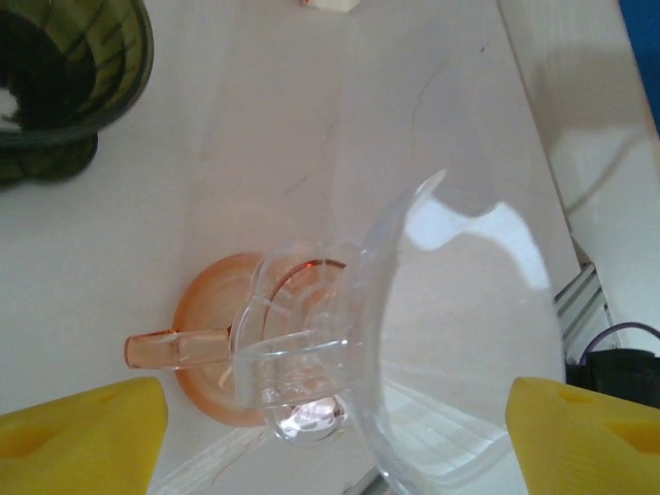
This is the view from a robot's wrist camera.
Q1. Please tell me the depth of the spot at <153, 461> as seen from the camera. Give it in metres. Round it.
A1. 0.09 m.

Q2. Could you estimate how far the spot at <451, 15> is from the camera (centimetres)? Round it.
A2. 51 cm.

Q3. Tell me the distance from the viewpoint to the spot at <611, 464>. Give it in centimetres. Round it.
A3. 6 cm.

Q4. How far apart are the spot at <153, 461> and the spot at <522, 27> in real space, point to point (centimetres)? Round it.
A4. 75 cm.

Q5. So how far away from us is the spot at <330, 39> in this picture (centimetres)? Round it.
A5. 36 cm.

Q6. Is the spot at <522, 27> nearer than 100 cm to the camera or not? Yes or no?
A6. Yes.

